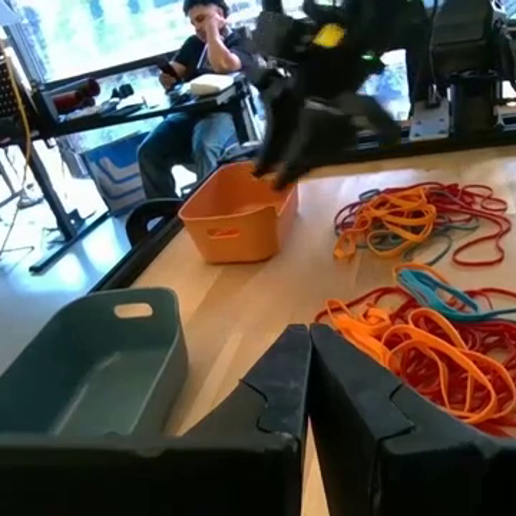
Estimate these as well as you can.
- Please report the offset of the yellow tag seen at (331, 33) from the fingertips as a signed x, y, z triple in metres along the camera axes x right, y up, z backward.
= 0.042, 0.205, -0.266
